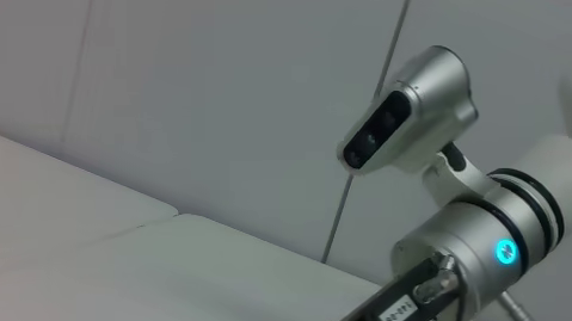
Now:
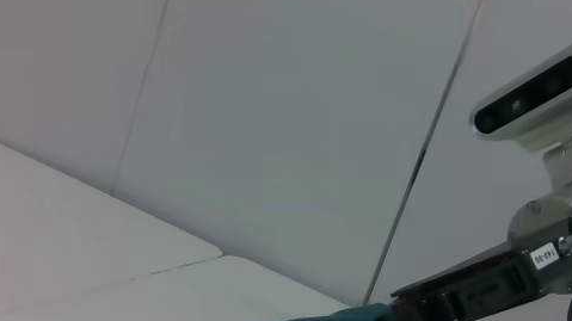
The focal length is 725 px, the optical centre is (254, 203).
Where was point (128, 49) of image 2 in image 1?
[68, 1]
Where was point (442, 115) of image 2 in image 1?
[396, 62]
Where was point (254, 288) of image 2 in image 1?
[210, 246]
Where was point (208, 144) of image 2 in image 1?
[157, 100]
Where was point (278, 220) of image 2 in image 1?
[233, 176]
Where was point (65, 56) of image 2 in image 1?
[1, 10]
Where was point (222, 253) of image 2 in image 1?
[178, 212]
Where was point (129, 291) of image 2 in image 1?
[78, 255]
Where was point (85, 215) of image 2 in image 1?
[30, 178]
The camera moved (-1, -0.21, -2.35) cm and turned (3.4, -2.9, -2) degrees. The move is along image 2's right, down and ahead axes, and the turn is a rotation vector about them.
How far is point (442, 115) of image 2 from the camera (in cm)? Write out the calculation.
Match in image 1: (396, 62)
Lens distortion: small
Without the rotation = (396, 62) rotated by (-3.4, 2.9, 2) degrees = (437, 111)
Shift in x = 437 - 442 = -5 px, too small to triangulate
Estimated depth ≈ 83.2 cm
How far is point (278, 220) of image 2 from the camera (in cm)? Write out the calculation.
Match in image 1: (233, 176)
Lens distortion: small
Without the rotation = (233, 176) rotated by (-3.4, 2.9, 2) degrees = (270, 219)
Shift in x = 270 - 278 = -8 px, too small to triangulate
Estimated depth ≈ 91.4 cm
